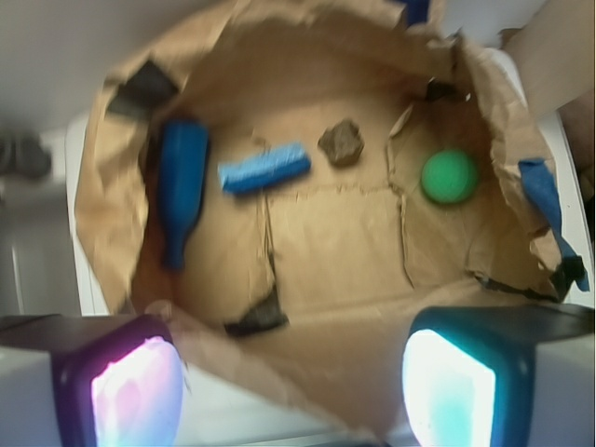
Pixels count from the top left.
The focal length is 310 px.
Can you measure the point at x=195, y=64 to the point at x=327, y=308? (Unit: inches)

around 7.5 in

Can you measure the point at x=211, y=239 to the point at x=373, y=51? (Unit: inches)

around 7.1 in

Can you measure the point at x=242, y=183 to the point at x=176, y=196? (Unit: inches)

around 2.0 in

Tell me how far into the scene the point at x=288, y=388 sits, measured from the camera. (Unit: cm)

around 12.3 cm

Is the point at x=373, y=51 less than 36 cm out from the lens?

yes

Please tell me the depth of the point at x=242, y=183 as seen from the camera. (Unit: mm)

around 219 mm

